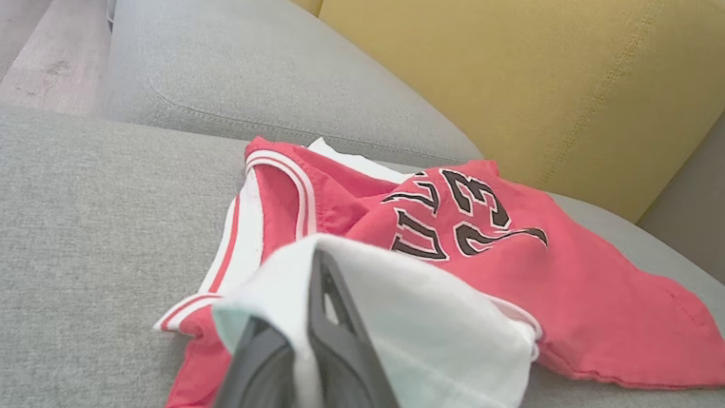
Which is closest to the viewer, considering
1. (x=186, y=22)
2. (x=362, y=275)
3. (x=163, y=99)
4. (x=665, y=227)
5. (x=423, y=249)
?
(x=362, y=275)

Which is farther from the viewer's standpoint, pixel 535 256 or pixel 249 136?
pixel 249 136

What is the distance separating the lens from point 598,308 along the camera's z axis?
316mm

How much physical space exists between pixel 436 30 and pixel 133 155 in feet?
2.806

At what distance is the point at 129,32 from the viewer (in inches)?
28.63

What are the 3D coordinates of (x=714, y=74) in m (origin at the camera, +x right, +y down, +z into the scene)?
(0.526, -0.194, 0.762)

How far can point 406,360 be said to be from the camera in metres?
0.129

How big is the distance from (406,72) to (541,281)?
2.769ft

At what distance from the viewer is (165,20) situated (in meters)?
0.735

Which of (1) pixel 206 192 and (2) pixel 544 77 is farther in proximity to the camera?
(2) pixel 544 77

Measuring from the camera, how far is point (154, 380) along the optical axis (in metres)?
0.154

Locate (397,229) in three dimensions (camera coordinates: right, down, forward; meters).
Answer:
(0.019, 0.015, 0.268)

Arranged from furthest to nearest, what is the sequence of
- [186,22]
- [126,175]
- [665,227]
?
[665,227], [186,22], [126,175]

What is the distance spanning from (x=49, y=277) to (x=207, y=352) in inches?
3.09

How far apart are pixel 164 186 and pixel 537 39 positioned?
71.2 cm

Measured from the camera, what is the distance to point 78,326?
6.26 inches

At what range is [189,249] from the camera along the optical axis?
220 mm

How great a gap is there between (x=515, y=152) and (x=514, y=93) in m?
0.101

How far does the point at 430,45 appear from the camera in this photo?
1.021 metres

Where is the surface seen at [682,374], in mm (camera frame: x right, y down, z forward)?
(195, 105, 300)

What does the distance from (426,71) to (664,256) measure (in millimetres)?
594

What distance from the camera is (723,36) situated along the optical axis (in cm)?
74.0

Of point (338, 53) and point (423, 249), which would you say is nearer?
point (423, 249)
